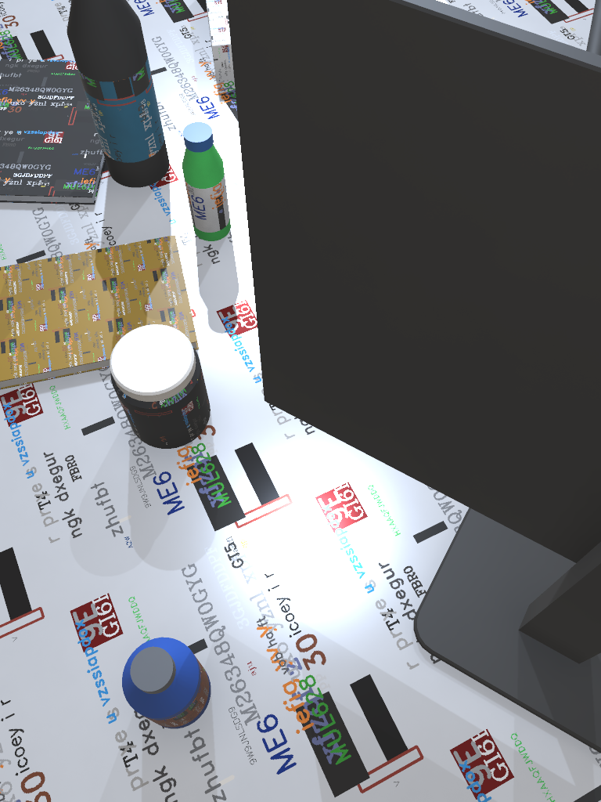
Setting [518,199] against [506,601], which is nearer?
[518,199]

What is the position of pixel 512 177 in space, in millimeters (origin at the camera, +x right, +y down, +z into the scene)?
(86, -91, 296)

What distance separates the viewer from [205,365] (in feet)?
2.536

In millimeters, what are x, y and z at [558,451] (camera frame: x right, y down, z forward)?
(153, 30, 433)

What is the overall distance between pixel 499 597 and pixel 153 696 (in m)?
0.309

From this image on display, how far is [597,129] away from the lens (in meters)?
0.260

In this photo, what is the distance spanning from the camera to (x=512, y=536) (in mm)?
670

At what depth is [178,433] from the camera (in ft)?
2.285

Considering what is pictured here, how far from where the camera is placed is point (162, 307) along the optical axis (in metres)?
0.791

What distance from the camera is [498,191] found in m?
0.305

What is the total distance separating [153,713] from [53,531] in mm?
226

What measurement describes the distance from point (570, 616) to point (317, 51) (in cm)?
44.0

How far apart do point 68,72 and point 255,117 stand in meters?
0.765

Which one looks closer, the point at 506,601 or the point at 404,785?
the point at 404,785

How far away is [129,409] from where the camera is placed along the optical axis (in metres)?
0.662

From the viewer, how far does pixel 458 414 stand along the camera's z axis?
459 mm

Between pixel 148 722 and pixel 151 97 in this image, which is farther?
pixel 151 97
